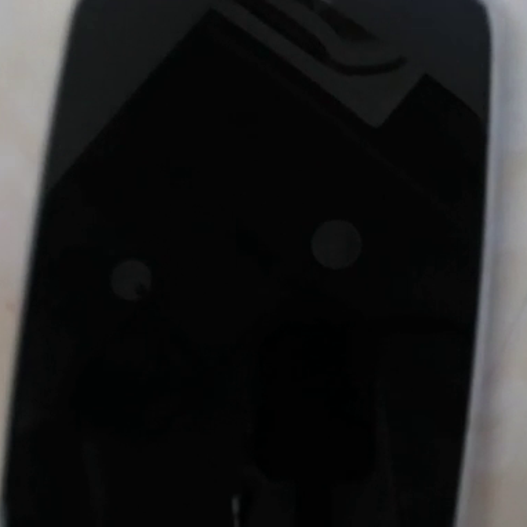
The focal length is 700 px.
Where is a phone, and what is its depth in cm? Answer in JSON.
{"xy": [236, 439], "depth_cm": 10.3}
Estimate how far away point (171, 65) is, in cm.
11.0
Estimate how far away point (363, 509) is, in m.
0.100
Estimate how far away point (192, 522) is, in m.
0.103
